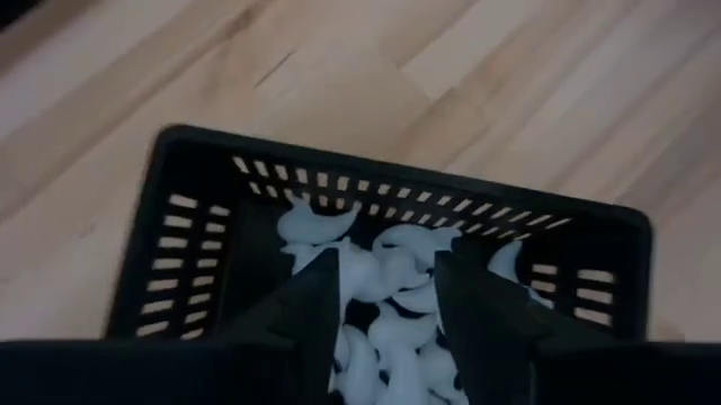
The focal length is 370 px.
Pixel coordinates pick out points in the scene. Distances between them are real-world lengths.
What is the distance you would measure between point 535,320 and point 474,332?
19 mm

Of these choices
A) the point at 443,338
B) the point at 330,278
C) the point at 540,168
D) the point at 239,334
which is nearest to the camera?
the point at 239,334

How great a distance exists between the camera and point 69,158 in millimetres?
156

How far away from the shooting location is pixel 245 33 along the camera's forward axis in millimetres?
167

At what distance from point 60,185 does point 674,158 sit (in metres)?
0.281

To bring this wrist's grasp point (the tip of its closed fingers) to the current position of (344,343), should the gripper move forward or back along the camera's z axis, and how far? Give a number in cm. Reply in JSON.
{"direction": "forward", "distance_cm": 3.6}

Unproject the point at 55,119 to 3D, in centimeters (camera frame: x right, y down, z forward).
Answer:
(-13.4, -3.8, 15.7)

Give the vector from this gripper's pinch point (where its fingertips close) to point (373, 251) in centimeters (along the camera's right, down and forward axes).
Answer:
(-0.6, 0.0, 4.2)

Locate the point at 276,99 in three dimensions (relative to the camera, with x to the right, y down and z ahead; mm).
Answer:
(-39, -48, 165)

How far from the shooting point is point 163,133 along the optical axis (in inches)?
4.14

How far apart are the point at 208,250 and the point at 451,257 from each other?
0.297ft

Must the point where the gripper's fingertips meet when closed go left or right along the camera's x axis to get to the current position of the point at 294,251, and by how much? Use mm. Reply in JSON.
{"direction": "left", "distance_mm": 37}

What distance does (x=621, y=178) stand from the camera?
17.1cm

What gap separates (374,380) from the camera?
0.139 m

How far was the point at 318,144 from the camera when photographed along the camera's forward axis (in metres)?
0.163

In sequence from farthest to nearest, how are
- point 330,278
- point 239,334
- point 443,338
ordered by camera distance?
1. point 443,338
2. point 330,278
3. point 239,334

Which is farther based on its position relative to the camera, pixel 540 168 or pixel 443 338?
pixel 540 168

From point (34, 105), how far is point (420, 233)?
176 millimetres

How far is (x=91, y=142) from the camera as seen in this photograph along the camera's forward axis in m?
0.157

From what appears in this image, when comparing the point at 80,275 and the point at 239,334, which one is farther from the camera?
the point at 80,275

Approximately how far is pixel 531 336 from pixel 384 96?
0.131 metres

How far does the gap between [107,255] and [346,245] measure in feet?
0.332

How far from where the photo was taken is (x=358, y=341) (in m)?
0.146

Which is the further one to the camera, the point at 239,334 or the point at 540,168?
the point at 540,168

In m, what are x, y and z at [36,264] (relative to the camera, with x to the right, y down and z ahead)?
(-0.135, 0.025, 0.150)

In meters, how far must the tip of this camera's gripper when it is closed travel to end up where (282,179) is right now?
0.052

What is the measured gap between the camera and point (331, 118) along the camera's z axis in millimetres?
165
